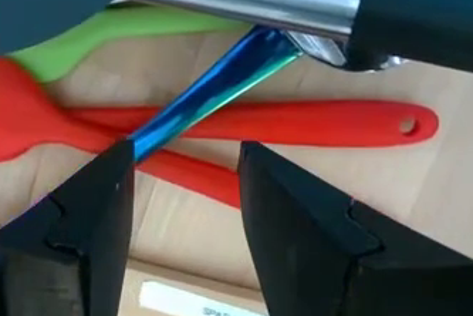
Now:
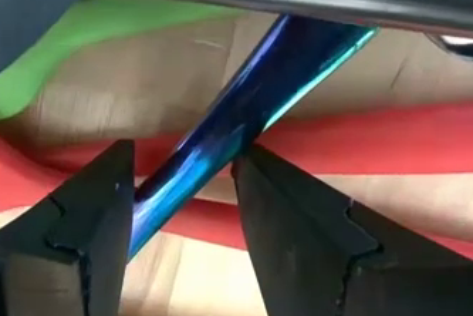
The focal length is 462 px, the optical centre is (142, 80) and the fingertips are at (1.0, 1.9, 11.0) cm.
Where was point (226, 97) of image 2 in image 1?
[198, 86]
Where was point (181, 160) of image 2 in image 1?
[160, 124]
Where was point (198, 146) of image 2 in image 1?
[173, 116]
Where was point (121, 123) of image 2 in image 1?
[123, 96]
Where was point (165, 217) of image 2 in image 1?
[142, 159]
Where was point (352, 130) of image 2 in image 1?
[271, 113]
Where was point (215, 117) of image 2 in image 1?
[189, 98]
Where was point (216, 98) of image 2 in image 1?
[190, 86]
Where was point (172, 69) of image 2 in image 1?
[160, 64]
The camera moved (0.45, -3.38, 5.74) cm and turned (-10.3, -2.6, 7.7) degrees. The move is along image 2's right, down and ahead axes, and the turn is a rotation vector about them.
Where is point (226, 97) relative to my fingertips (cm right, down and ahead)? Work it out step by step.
Match in image 1: (198, 86)
Lens distortion: small
Corrected for the turn = (198, 86) rotated by (10.3, 2.6, -7.7) degrees = (215, -7)
Shift in y = -7 - 97 = -104 px
Pixels from centre = -7 - 80 = -87 px
Depth = (focal length * move down - pixels from centre * move ahead) / shift = (462 * (-3.38) - (-87) * 5.74) / (-104) = (-1561.56 - (-499.38)) / (-104) = -1062.18 / (-104) = 10.2 cm
Right of the camera = (x - centre x) * depth / focal length = (226 - 142) * 10.2 / 462 = 1.9 cm
Down from the camera = (y - centre y) * depth / focal length = (97 - 80) * 10.2 / 462 = 0.4 cm
From the fingertips = (right, down, depth) - fingertips = (1.9, 0.4, 10.2) - (1.0, 1.9, 11.0) = (0.9, -1.5, -0.8) cm
Is that point where the fingertips would close? maybe
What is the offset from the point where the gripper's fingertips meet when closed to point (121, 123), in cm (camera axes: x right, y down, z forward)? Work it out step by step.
Match in image 1: (123, 96)
Lens distortion: small
Corrected for the turn = (123, 96) rotated by (10.3, 2.6, -7.7) degrees = (141, 14)
Shift in y = 14 - 123 = -109 px
Pixels from centre = 14 - 80 = -66 px
Depth = (focal length * move down - pixels from centre * move ahead) / shift = (462 * (-3.38) - (-66) * 5.74) / (-109) = (-1561.56 - (-378.84)) / (-109) = -1182.72 / (-109) = 10.9 cm
Right of the camera = (x - centre x) * depth / focal length = (121 - 142) * 10.9 / 462 = -0.5 cm
Down from the camera = (y - centre y) * depth / focal length = (123 - 80) * 10.9 / 462 = 1.0 cm
From the fingertips = (right, down, depth) - fingertips = (-0.5, 1.0, 10.9) - (1.0, 1.9, 11.0) = (-1.5, -0.9, -0.1) cm
Is that point where the fingertips would close? yes
